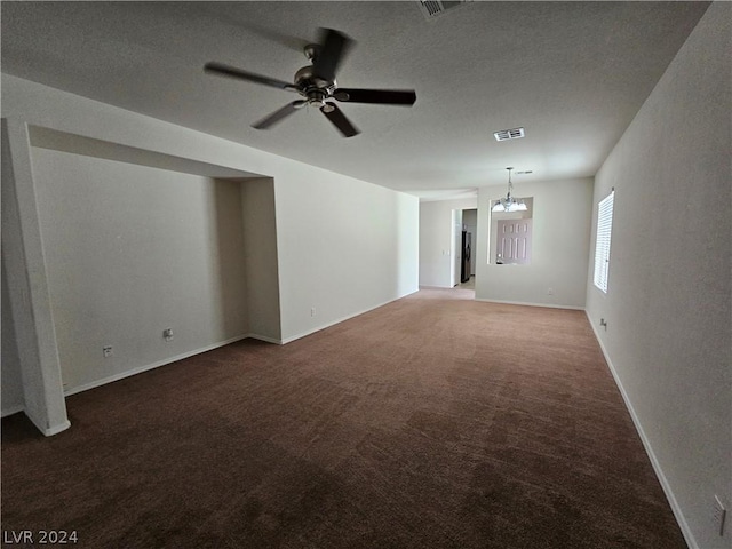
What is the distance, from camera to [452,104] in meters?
2.54

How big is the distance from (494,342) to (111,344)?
179 inches

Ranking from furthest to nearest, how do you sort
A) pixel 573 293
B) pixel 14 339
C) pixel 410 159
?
1. pixel 573 293
2. pixel 410 159
3. pixel 14 339

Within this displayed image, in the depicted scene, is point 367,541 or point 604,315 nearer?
point 367,541

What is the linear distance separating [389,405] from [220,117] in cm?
299

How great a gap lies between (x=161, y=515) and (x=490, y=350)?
357 cm

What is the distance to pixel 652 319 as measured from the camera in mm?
2162

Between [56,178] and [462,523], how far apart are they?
4.13m

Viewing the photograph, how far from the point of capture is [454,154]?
407 cm

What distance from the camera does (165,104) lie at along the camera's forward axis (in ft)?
8.44

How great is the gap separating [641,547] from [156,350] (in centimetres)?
435

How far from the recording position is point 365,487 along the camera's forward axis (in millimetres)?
1854

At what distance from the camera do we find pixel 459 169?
4.98m

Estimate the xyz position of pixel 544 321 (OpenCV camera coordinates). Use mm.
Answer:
(3038, 806, 5316)

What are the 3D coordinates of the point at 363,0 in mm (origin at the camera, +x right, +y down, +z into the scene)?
(-14, -1295, 1480)

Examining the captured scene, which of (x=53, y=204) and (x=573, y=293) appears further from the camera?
(x=573, y=293)

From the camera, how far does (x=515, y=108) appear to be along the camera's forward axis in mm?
2633

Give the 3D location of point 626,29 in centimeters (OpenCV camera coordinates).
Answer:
(138, -131, 167)

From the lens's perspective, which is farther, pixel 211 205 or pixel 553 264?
pixel 553 264

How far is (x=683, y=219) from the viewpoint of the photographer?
1.71 meters

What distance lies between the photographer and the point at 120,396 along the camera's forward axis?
2957 millimetres

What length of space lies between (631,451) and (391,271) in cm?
537

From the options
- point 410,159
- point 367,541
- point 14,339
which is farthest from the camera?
point 410,159
